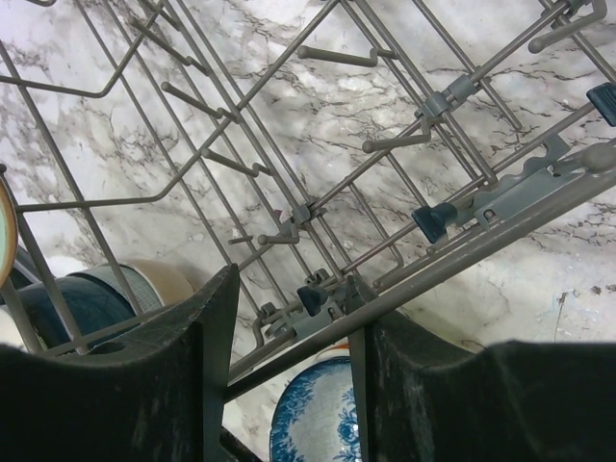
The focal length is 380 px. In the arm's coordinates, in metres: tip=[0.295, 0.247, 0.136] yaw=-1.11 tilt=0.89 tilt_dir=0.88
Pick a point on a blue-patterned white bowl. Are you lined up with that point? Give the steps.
Blue-patterned white bowl: pixel (315, 428)
Going straight down, the gripper lands at: (385, 247)
Offset right in the picture: about -0.024 m
Offset up in the picture: about -0.102 m
Picture right, in the arm's axes = (cos(yaw), sin(yaw)) = (cos(-1.11), sin(-1.11)) = (0.445, -0.896)
Picture up, in the arm's axes = (-sin(yaw), cos(yaw)) = (0.896, 0.445)
Move = offset right * picture right + offset up * picture up = -0.024 * (0.445, -0.896) + (-0.102) * (0.896, 0.445) = (-0.102, -0.024) m
Goal = tip + move = (0.295, 0.247) + (-0.102, -0.024) = (0.193, 0.223) m
Length of the move = sqrt((-0.102)^2 + (-0.024)^2) = 0.105 m
Lined up (within 0.02 m)? 0.105 >= 0.02, so no
